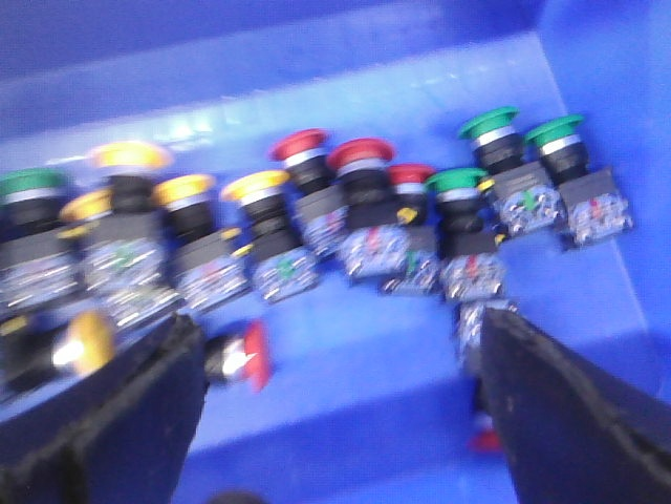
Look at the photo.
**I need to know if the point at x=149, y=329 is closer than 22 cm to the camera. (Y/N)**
N.

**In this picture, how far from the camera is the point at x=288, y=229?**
30.4 cm.

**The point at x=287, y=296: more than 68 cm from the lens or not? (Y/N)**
N.

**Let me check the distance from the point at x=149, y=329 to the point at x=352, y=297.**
12.0 cm.

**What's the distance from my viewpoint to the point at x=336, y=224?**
30.5 cm.

